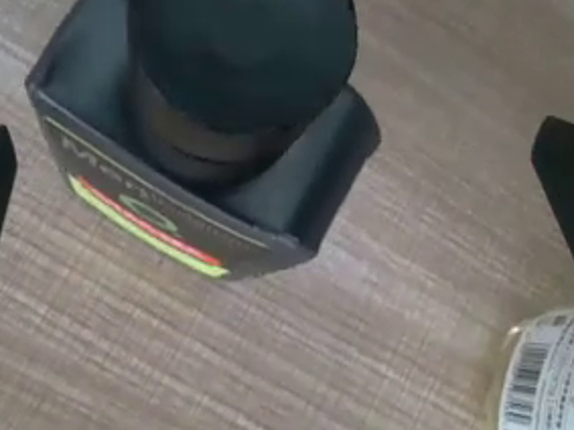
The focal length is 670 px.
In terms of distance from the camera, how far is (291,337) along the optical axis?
0.223m

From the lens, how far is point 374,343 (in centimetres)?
23.0

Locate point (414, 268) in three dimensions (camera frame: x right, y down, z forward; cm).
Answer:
(4.3, 1.8, 23.7)

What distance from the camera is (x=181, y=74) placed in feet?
0.262

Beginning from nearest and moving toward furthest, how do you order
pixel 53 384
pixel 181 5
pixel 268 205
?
pixel 181 5
pixel 268 205
pixel 53 384

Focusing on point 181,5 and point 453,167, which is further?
point 453,167

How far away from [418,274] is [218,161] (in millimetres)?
155

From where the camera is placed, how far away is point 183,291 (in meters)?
0.216

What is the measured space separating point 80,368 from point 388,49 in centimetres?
15.3

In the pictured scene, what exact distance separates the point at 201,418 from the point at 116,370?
3.1cm

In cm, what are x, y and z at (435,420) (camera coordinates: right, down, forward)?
(4.8, 6.8, 23.3)

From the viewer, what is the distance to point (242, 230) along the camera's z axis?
0.117 m

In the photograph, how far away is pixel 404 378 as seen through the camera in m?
0.232

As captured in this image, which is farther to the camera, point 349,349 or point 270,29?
point 349,349

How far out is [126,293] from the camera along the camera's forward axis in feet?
0.692

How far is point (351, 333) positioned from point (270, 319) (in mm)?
28

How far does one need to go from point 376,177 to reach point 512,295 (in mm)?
64

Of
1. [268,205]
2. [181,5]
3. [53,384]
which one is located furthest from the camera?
[53,384]

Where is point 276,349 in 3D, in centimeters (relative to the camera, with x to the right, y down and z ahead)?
(-0.4, 4.4, 22.1)

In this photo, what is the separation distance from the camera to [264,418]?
218 mm

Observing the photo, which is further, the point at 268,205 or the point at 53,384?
the point at 53,384

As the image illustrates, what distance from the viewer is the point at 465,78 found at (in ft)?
0.825
